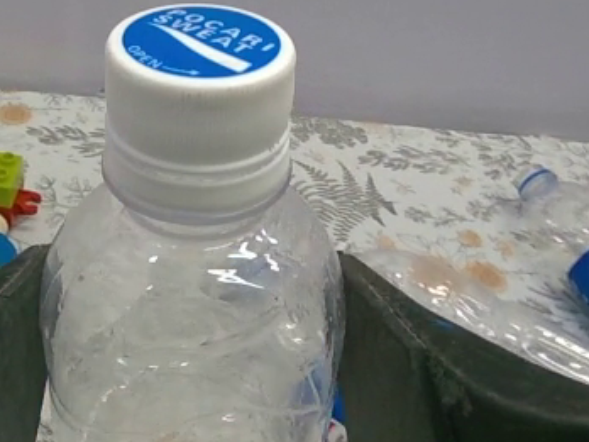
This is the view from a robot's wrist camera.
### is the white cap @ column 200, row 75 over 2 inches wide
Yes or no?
No

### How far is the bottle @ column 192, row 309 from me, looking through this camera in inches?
Roughly 4.3 inches

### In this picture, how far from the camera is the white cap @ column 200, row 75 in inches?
Roughly 3.6 inches

